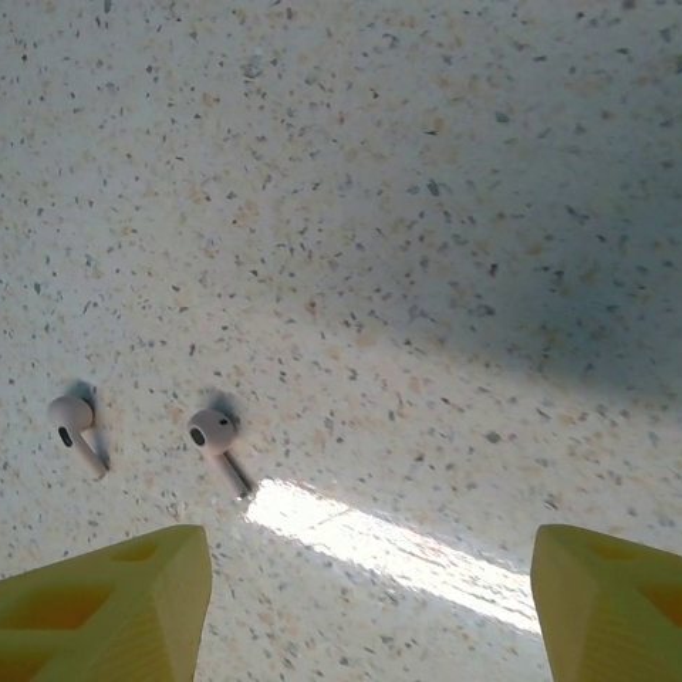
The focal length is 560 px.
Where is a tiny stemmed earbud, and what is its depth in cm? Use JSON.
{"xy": [70, 412], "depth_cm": 19.9}
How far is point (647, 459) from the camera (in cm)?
14.9
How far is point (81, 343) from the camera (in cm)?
20.7
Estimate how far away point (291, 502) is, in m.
0.184
